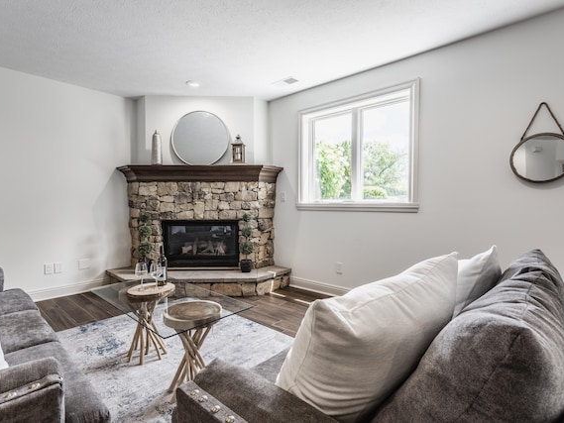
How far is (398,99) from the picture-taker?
3.34m

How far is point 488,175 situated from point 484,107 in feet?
1.83

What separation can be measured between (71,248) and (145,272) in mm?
2108

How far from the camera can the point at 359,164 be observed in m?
3.68

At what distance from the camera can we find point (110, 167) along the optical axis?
4105 mm

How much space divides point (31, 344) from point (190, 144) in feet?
9.84

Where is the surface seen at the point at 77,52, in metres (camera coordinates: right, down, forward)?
(-1.85, -1.43, 2.94)

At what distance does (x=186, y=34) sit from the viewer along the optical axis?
263 centimetres

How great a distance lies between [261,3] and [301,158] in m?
2.01

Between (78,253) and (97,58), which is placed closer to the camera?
(97,58)

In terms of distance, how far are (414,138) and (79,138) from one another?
368 centimetres

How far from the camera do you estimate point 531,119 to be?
8.25 ft

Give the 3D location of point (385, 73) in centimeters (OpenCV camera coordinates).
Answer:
(102, -137, 331)

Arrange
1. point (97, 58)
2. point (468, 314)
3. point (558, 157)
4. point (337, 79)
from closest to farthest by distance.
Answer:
point (468, 314)
point (558, 157)
point (97, 58)
point (337, 79)

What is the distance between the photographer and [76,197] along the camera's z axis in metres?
3.82

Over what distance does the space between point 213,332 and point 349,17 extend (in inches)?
105

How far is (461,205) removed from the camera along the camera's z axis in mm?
2871

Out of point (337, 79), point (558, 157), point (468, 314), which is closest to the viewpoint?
point (468, 314)

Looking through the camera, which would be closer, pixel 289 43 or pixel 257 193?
pixel 289 43

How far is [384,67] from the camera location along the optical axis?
130 inches

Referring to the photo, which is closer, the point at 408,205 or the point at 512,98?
the point at 512,98

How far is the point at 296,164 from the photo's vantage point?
4.10 m

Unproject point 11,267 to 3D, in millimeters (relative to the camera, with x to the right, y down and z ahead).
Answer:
(-2819, 588, 3371)
